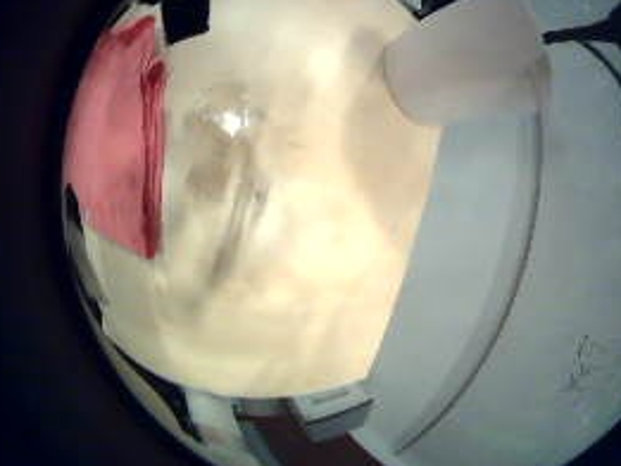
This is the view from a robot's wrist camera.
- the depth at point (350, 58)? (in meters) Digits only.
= 0.159
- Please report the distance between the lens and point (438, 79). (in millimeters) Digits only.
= 111
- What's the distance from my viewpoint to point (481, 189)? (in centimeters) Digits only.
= 44.2
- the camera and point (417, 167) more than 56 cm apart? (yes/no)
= No
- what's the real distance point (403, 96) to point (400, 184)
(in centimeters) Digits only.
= 13.4
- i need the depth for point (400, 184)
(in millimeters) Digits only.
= 240
